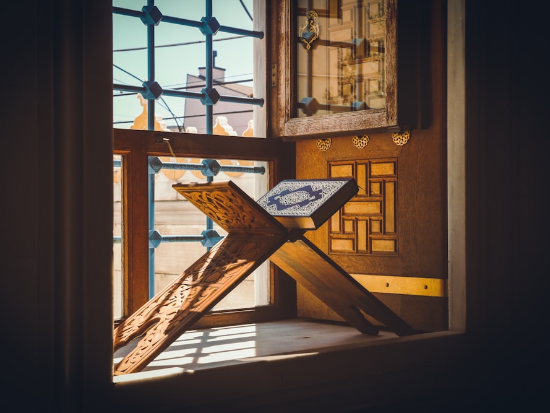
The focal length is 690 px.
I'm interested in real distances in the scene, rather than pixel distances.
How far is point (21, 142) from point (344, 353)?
1.31 m

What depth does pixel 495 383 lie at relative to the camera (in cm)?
283

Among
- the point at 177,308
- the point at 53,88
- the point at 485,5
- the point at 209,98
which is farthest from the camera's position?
the point at 209,98

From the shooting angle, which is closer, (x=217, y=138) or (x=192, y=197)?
(x=192, y=197)

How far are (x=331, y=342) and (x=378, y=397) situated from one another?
0.32 meters

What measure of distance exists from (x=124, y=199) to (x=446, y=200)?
1.39 m

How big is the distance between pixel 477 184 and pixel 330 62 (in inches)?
38.8

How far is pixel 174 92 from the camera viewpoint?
3.27 meters

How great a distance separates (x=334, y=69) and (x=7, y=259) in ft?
6.61

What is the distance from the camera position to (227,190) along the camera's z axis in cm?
242

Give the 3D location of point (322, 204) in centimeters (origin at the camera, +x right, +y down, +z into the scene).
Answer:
(18, -1, 262)

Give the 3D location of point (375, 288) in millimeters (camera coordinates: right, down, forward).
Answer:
(462, 376, 3169)

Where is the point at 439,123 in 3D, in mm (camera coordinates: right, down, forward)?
(713, -359, 2986)

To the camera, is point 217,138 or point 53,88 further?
point 217,138

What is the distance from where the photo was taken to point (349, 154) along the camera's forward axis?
10.7ft

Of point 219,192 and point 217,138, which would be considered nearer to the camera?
point 219,192

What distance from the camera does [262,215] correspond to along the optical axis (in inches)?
97.9

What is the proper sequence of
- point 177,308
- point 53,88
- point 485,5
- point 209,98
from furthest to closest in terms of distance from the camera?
point 209,98 > point 485,5 > point 177,308 > point 53,88

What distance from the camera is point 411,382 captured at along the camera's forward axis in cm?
262

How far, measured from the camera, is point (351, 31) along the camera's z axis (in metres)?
3.28

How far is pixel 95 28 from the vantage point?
6.38 feet

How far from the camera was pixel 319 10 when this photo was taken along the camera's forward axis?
3.34 meters

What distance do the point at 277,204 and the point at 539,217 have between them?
1.16 m
